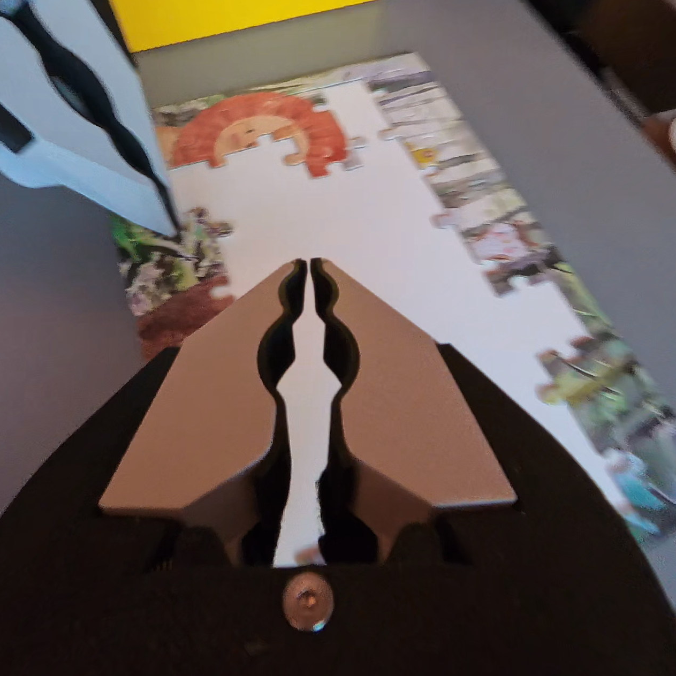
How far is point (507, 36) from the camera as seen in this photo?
0.30 m

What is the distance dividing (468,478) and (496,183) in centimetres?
22.0

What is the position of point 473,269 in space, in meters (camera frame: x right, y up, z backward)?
(0.070, 0.037, -0.225)

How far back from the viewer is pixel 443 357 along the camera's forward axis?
95mm

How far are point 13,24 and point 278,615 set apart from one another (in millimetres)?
184

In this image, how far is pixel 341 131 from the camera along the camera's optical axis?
0.25 m

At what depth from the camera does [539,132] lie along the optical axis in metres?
0.27

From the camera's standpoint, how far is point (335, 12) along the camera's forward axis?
0.29 m

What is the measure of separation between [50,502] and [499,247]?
0.22m

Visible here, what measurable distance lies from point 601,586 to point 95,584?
0.07 meters

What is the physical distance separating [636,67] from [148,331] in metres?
0.36

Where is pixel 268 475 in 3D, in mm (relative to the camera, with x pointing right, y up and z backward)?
(-12, -22, -73)

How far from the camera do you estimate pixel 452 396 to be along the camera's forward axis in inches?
3.37

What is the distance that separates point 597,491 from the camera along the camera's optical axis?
0.233ft

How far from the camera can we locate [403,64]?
0.906ft

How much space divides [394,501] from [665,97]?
0.36 m

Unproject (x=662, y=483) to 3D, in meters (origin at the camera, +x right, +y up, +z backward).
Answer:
(0.137, -0.060, -0.197)

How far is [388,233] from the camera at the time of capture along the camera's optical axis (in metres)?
0.23
